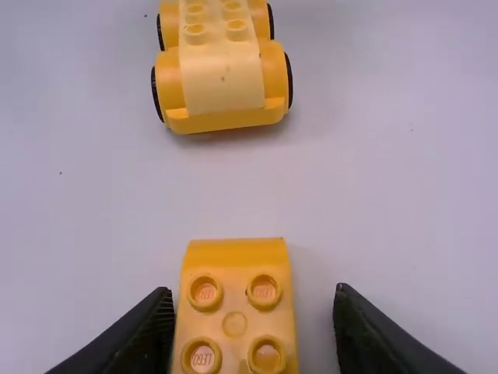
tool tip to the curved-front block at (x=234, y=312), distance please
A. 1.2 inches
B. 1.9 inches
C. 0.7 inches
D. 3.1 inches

C

